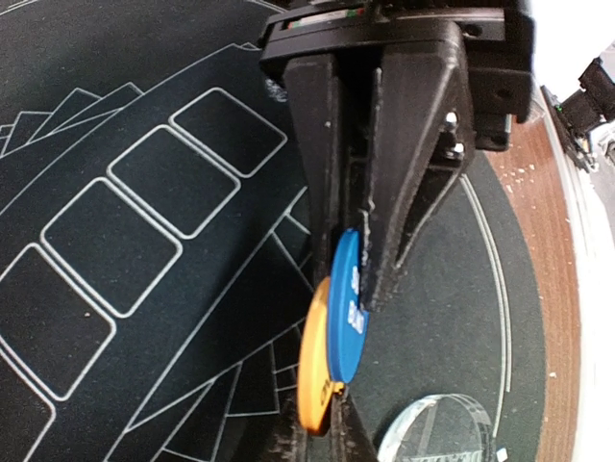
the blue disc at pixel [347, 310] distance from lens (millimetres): 82
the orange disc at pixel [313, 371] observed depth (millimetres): 71
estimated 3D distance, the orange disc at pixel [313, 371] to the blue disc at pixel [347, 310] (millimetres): 18
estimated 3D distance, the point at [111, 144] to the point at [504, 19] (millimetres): 144
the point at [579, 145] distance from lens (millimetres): 384
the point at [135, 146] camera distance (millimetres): 112
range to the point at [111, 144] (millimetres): 108
